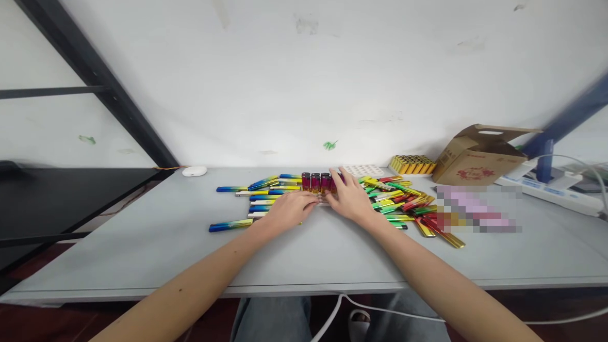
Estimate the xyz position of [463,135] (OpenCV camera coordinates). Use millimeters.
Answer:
(434, -127, 417)

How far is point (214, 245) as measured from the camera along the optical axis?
332 millimetres

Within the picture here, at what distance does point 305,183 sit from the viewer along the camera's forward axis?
404mm

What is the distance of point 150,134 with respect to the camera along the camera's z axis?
472 millimetres

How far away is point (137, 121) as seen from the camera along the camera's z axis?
0.449 meters

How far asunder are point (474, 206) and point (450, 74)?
0.444 meters

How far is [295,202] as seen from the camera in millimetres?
313

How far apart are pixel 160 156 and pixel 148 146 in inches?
1.66

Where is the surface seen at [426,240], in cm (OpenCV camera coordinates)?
(24.2, 18.1, 30.9)

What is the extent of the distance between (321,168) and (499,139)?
48.9cm

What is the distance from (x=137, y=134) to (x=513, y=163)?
96.6 centimetres

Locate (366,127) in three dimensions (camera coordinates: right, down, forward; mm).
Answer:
(185, -168, 467)

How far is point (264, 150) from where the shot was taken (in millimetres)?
518

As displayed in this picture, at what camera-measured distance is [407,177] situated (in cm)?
49.2

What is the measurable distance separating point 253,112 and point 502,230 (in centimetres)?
68.7

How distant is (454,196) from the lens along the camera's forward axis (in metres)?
0.410

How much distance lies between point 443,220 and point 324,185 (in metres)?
0.366

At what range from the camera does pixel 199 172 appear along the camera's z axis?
520 mm
